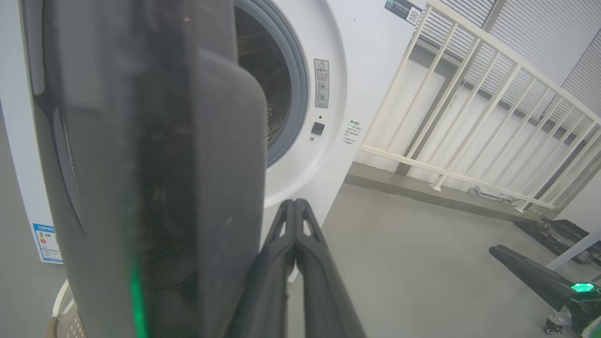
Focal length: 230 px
Input: Distance of the surface at (393,195) from the lens?
a. 0.46m
b. 1.36m
c. 0.80m
d. 0.27m
Output: b
Input: From this vantage point, how far off is the surface at (373,180)?
a. 1.34m
b. 0.30m
c. 0.64m
Output: a
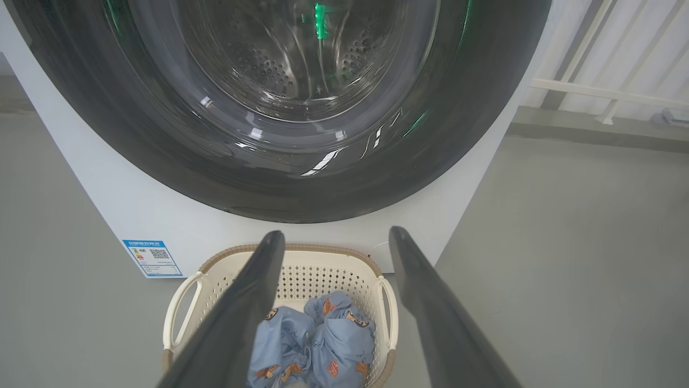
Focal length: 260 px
Input: Distance of the surface at (225,97) from the lens?
a. 0.21m
b. 0.31m
c. 0.70m
d. 0.47m
Output: b
Input: From this vantage point, how far off is the surface at (131,364)?
a. 0.38m
b. 0.22m
c. 0.08m
d. 0.13m
Output: a
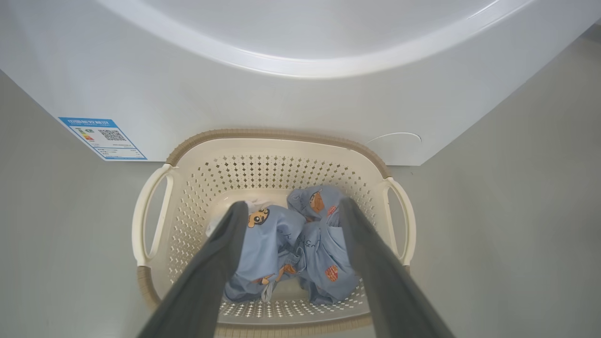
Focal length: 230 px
Input: Distance of the surface at (157,68) from the lens?
a. 0.13m
b. 0.22m
c. 0.08m
d. 0.35m
Output: b
Input: From this vantage point, how far off is the surface at (67,93)?
a. 0.12m
b. 0.44m
c. 0.06m
d. 0.23m
Output: d
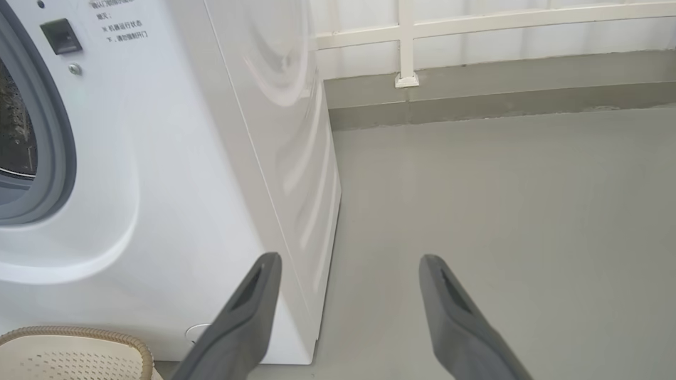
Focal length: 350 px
Input: Distance of the surface at (112,103) from the lens?
a. 0.16m
b. 0.09m
c. 0.26m
Output: c
Input: From this vantage point, how far off is the surface at (280,46)?
a. 0.39m
b. 0.19m
Output: a
